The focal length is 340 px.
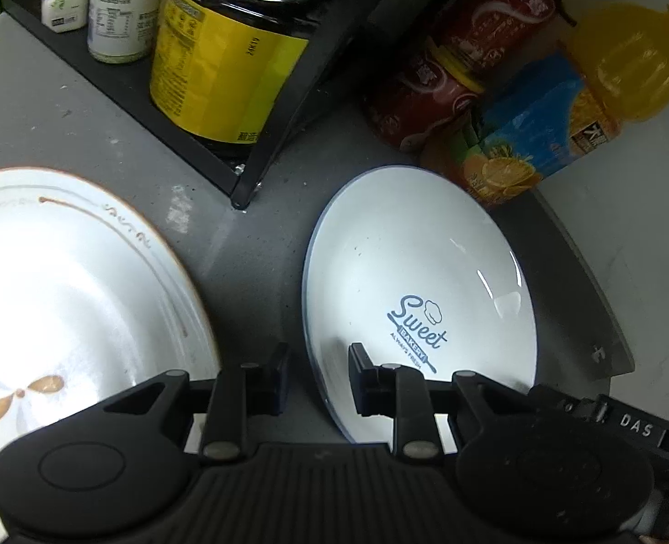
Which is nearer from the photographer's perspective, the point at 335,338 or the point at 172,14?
the point at 172,14

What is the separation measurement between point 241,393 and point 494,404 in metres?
0.067

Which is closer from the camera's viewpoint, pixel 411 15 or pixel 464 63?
pixel 464 63

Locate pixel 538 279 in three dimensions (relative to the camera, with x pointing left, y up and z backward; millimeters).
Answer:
(-228, -9, -331)

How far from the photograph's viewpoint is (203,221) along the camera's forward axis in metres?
0.174

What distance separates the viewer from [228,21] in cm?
9.9

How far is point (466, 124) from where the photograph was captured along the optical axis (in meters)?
0.222

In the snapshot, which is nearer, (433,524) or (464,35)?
(433,524)

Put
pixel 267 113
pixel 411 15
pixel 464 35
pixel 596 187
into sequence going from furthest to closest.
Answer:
pixel 596 187 > pixel 411 15 > pixel 464 35 > pixel 267 113

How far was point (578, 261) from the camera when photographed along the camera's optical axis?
0.313 metres

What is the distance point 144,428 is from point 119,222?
0.319 ft

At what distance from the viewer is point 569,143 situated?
0.563 feet

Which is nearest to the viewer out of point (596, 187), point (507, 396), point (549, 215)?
point (507, 396)

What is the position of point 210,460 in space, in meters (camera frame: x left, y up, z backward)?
(0.024, -0.037, -0.056)

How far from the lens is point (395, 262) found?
0.220 meters

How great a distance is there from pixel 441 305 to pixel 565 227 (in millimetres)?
206

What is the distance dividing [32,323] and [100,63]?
6.16 inches

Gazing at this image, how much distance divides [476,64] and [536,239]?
21.1 cm

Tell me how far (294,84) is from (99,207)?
9.6 cm

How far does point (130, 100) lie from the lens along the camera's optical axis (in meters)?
0.153

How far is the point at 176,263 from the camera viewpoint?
125mm

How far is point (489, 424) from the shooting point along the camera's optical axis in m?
0.064

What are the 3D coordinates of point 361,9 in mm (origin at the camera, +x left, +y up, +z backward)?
(-9, 76, -77)
